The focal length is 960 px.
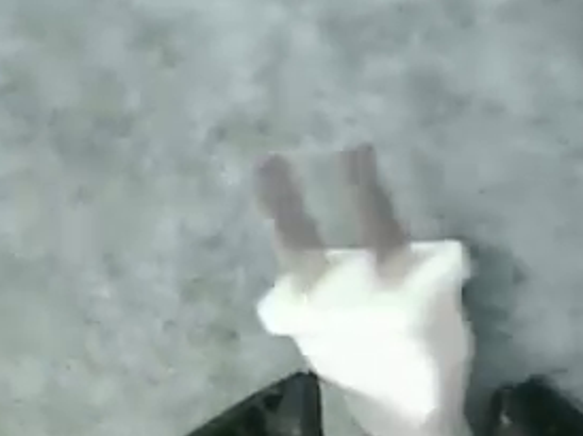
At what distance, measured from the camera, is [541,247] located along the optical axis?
10.0 centimetres

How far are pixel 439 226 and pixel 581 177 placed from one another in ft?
0.060

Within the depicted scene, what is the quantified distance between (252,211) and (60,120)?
1.16 inches

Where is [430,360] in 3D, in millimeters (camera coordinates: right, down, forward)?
(15, 15, 102)

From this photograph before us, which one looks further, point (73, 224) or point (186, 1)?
point (73, 224)

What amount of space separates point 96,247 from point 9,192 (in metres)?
0.016

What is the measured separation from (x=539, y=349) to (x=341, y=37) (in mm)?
41

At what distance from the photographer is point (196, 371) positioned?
0.471ft

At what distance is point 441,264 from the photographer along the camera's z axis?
0.100 metres

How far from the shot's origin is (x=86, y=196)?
0.136 m

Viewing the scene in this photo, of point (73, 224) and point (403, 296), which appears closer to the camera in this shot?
point (403, 296)

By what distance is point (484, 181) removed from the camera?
100 mm

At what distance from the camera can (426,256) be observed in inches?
3.98

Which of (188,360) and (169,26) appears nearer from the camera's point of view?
(169,26)

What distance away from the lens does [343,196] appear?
0.364 ft

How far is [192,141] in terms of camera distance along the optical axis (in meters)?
0.120

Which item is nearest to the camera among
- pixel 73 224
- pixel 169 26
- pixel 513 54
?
pixel 513 54

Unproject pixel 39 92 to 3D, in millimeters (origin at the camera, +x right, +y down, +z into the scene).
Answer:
(-32, -16, 130)

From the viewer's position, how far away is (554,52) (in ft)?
0.292

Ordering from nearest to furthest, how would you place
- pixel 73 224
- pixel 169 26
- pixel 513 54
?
pixel 513 54, pixel 169 26, pixel 73 224

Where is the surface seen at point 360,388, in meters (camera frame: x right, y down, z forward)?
(0.008, 0.019, 0.107)

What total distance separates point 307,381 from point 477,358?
0.073 feet

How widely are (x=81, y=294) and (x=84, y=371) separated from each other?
1.7cm
